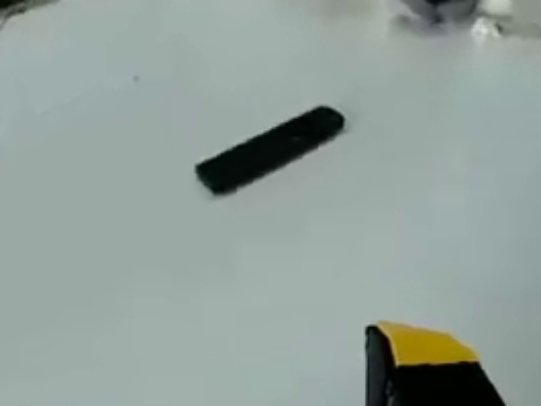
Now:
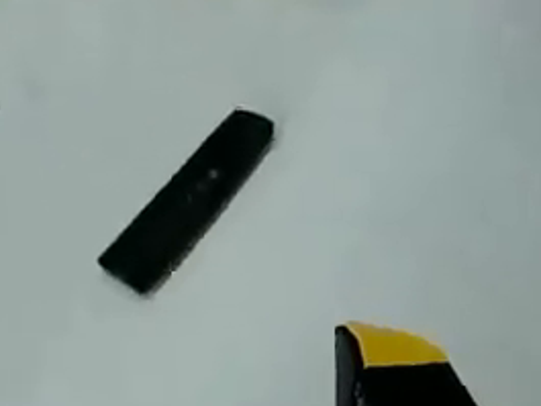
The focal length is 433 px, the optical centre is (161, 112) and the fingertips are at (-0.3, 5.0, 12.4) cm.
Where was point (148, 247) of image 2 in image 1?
[231, 168]
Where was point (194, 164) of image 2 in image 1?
[283, 129]
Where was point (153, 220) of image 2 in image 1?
[241, 154]
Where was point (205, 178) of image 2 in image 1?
[288, 139]
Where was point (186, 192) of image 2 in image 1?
[270, 144]
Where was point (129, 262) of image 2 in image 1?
[214, 174]
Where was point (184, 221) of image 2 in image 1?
[263, 159]
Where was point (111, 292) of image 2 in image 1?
[193, 191]
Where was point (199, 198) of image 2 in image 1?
[277, 150]
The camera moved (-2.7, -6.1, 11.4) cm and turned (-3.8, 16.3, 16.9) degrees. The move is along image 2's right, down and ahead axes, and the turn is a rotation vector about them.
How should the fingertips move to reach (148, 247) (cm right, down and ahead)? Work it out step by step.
Match in image 1: (231, 168)
Lens distortion: small
Without the rotation = (231, 168) rotated by (3.8, -16.3, -16.9) degrees = (118, 134)
Parallax in y = 134 - 247 = -113 px
Pixels from centre = 134 - 112 = 22 px
Depth = (focal length * move down - pixels from centre * move ahead) / parallax = (433 * (-6.1) - 22 * 11.4) / (-113) = (-2641.3 - 250.8) / (-113) = -2892.1 / (-113) = 25.6 cm
Right of the camera ≈ -0.9 cm
Down from the camera ≈ 8.3 cm
Offset = (right, down, depth) - fingertips = (-0.9, 8.3, 25.6) - (-0.3, 5.0, 12.4) = (-0.6, 3.3, 13.2) cm
Is that point where the fingertips would close? no
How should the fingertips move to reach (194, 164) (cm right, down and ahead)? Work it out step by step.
Match in image 1: (283, 129)
Lens distortion: small
Without the rotation = (283, 129) rotated by (3.8, -16.3, -16.9) degrees = (154, 83)
Parallax in y = 83 - 164 = -81 px
Pixels from centre = 83 - 112 = -29 px
Depth = (focal length * move down - pixels from centre * move ahead) / parallax = (433 * (-6.1) - (-29) * 11.4) / (-81) = (-2641.3 - (-330.6)) / (-81) = -2310.7 / (-81) = 28.5 cm
Right of the camera = (x - centre x) * depth / focal length = (194 - 161) * 28.5 / 433 = 2.2 cm
Down from the camera = (y - centre y) * depth / focal length = (164 - 112) * 28.5 / 433 = 3.4 cm
Offset = (right, down, depth) - fingertips = (2.2, 3.4, 28.5) - (-0.3, 5.0, 12.4) = (2.5, -1.6, 16.1) cm
Is that point where the fingertips would close? no
